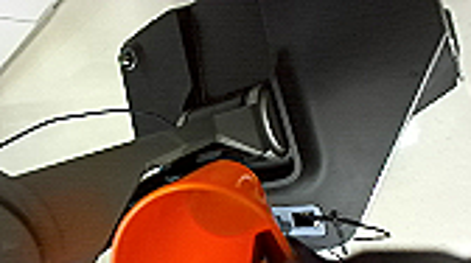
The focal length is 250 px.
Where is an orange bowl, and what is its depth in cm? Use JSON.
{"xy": [197, 228], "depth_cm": 16.2}
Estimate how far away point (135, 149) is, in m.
0.203
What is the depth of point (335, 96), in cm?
39.2
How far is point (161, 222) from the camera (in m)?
0.143
